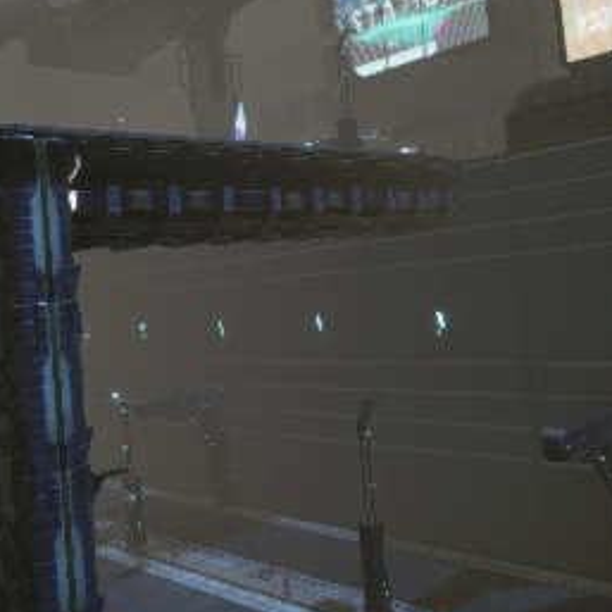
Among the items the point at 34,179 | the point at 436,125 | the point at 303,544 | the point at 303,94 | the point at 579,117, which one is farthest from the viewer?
the point at 303,94

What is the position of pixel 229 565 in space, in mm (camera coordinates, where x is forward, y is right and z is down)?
(26542, -2222, 8213)

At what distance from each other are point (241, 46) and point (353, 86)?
50.7 ft

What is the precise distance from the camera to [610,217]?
1916cm

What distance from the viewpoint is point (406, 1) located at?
120ft

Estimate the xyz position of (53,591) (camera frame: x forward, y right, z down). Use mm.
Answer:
(14598, -4184, 4785)

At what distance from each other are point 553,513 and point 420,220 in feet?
30.3

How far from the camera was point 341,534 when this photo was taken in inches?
1093

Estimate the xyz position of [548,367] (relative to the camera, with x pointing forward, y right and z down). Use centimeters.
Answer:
(2116, 696, 169)

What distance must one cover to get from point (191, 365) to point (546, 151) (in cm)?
1948

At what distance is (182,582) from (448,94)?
77.8 ft

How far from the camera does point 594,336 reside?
2019 centimetres

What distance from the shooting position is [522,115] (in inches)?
843

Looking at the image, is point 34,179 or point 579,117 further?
point 579,117

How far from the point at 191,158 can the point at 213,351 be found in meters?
18.1

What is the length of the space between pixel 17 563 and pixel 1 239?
20.4 ft

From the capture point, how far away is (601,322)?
20.0 metres

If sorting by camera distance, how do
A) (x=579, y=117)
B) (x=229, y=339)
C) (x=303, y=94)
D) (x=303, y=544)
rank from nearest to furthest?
(x=579, y=117)
(x=303, y=544)
(x=229, y=339)
(x=303, y=94)

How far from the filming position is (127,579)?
1049 inches

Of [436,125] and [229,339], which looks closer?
[229,339]

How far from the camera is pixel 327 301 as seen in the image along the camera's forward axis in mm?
28066

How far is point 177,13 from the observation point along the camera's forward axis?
39088mm

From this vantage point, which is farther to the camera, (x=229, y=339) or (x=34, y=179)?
(x=229, y=339)
